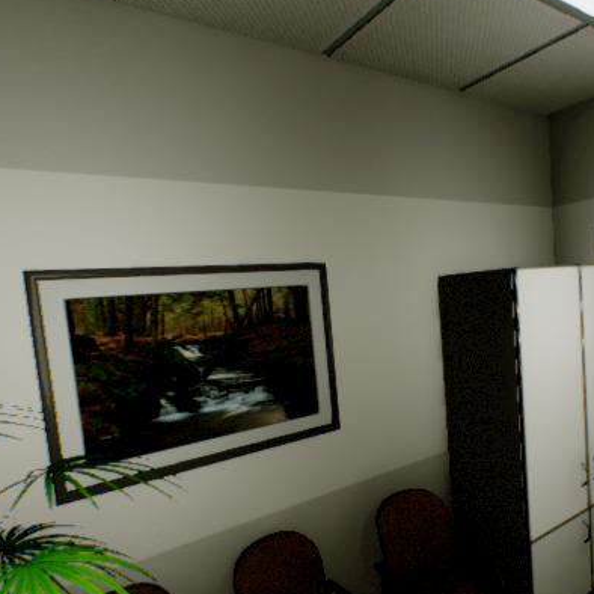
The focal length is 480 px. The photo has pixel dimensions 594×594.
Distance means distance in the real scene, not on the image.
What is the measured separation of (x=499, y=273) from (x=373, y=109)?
1168mm

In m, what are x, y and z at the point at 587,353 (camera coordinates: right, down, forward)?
(1.75, 0.34, 2.66)

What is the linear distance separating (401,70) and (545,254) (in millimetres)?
1753

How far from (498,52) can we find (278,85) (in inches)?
47.5

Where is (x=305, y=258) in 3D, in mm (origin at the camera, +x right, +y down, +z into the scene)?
(59, -190, 2529)

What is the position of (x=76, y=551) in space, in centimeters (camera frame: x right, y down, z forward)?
(-53, 62, 122)

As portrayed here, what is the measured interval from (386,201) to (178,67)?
1.22 meters

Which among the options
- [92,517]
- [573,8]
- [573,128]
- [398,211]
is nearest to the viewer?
[92,517]

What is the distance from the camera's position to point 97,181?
2112 millimetres

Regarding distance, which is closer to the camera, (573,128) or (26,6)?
(26,6)

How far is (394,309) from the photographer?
279cm

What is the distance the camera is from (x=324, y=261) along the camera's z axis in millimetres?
2581

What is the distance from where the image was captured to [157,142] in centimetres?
223

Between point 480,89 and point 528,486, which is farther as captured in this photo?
point 480,89

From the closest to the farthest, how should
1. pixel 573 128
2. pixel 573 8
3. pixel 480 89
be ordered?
pixel 573 8
pixel 480 89
pixel 573 128

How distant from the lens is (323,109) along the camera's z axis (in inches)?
103

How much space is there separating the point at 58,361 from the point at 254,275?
2.89 feet

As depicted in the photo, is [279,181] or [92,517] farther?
[279,181]

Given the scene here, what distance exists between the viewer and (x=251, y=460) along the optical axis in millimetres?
2331

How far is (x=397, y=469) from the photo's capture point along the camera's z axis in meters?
2.74

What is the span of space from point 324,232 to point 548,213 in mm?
2036

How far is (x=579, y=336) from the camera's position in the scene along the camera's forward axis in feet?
8.60

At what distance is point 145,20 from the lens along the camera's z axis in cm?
224
